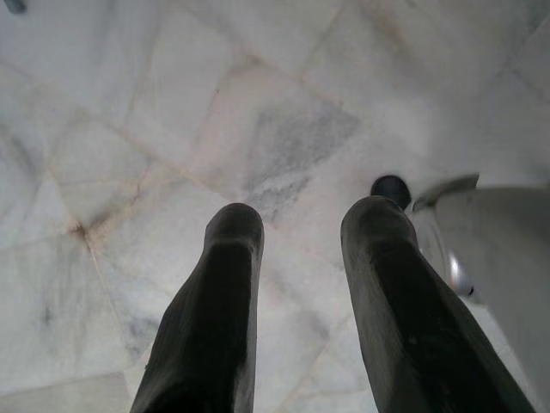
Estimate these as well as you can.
**Question:** What's the depth of the point at 92,259 in this frame?
**Answer:** It's 69.2 cm away.

**Question:** Depth reading at the point at 279,138?
**Answer:** Roughly 60.9 cm from the viewpoint.

**Question:** What is the depth value of the point at 15,190?
**Answer:** 69.7 cm from the camera.

**Question:** Which one is more in the foreground, the point at 127,24 or the point at 440,215?
**Answer:** the point at 440,215

**Question:** How far does the point at 451,101 lie from the point of view of this shot?
**Answer:** 56.8 cm from the camera.

**Question:** What's the camera depth reading for the point at 40,175?
**Answer:** 68.4 cm.

